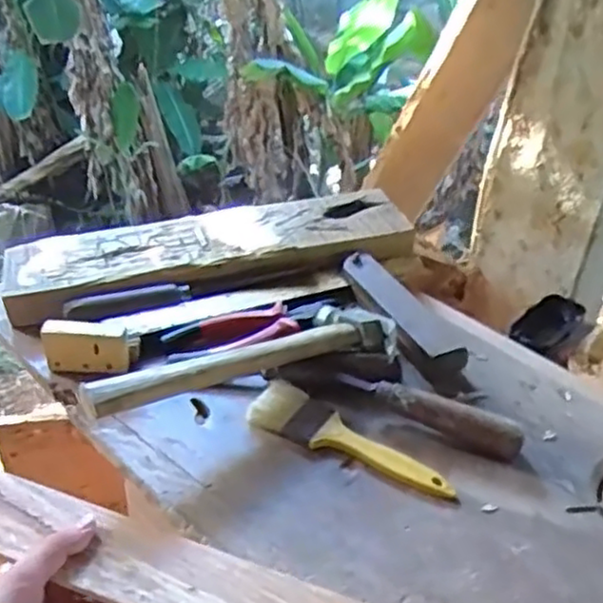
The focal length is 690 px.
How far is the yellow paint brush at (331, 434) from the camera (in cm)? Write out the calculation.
Edge pixels: (247, 413), (457, 496)
True size parallel to the image plane ≈ 18.9 cm
Size in pixels = √((457 - 247)² + (496 - 413)²) = 226 px
Depth = focal length × true size / size in pixels = 690 × 18.9 / 226 = 57.7 cm
